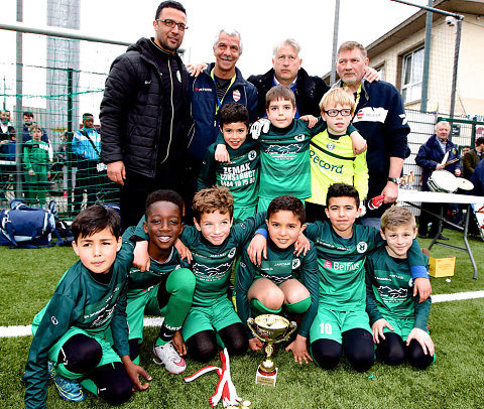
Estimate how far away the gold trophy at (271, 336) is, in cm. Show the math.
Endpoints: (281, 316), (256, 384)
Physical size ~ 40.3 cm
Size in the image = sqrt((281 - 256)**2 + (384 - 316)**2) = 72 px
Focal length ~ 350 px
Distance = focal length * physical size / size in the image = 350 * 40.3 / 72 = 195.9 cm
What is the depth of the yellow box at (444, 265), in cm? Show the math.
Endpoints: (429, 267), (455, 267)
Physical size ~ 29.8 cm
Size in the image = 455 - 429 = 26 px
Distance = focal length * physical size / size in the image = 350 * 29.8 / 26 = 401.2 cm
